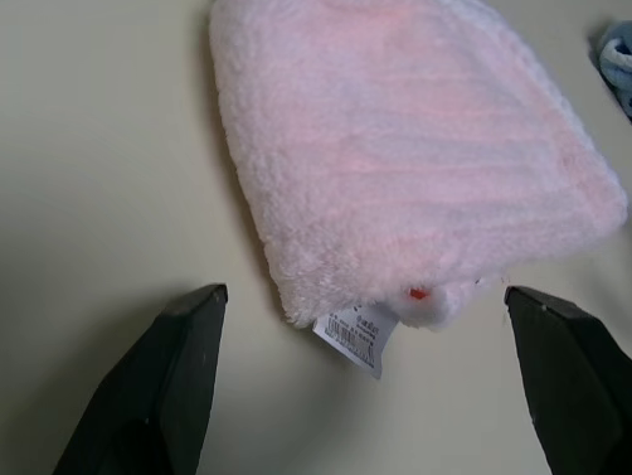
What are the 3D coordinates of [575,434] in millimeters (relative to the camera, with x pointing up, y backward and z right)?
(-34, -85, 46)

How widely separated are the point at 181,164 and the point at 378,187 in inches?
2.48

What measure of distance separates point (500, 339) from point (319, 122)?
13.2 centimetres

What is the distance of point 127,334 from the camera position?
0.133m

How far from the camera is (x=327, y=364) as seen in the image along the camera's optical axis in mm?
165

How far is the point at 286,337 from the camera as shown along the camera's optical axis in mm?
160

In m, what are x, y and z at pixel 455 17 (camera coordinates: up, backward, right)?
(0.090, -0.204, 0.057)

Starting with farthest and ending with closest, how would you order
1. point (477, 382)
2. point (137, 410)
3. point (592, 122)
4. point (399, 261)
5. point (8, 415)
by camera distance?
1. point (592, 122)
2. point (477, 382)
3. point (399, 261)
4. point (8, 415)
5. point (137, 410)

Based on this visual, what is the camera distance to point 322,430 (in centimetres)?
15.5

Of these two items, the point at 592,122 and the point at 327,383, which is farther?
the point at 592,122

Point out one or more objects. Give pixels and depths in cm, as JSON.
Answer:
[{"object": "small white care tag", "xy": [354, 334], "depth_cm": 15.5}]

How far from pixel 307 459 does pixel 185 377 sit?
0.247 ft

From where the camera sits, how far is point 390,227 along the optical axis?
0.149 m

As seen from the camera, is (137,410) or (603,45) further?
(603,45)

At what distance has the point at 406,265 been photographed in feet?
0.477

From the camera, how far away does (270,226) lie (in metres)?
0.151

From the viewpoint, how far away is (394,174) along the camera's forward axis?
160 millimetres

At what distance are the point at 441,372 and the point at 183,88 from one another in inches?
5.60
